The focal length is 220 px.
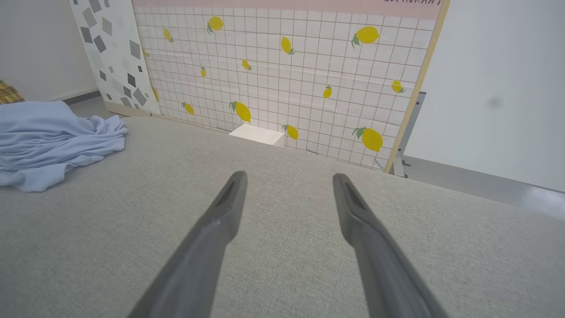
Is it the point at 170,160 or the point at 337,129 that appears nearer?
the point at 170,160

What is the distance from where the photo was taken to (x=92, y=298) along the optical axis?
196mm

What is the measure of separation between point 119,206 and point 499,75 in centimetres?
115.3

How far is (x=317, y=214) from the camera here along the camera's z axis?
0.29 meters

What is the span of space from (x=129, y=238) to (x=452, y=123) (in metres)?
1.10

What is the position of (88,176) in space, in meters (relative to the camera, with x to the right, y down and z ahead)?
(-0.311, 0.031, 0.339)

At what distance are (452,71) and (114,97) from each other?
1.82 m

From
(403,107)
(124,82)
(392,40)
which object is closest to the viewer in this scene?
(392,40)

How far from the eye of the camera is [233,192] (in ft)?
0.31

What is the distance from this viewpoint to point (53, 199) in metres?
0.30

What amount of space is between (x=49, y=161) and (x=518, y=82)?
4.258 feet

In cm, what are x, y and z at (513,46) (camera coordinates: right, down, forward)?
(77.7, -37.6, 69.4)

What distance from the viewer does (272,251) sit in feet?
0.80

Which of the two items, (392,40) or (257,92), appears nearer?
(392,40)

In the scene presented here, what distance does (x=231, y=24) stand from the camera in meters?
0.86

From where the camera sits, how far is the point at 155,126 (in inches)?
20.64

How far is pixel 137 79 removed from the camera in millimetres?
1209

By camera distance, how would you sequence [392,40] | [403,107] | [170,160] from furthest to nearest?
[403,107] > [392,40] > [170,160]

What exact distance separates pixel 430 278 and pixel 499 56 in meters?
0.92

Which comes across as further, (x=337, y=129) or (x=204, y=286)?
(x=337, y=129)

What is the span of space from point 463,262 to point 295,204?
207 mm

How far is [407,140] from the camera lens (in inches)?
38.70

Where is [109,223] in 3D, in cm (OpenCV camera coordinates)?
(-21.6, 8.3, 26.4)
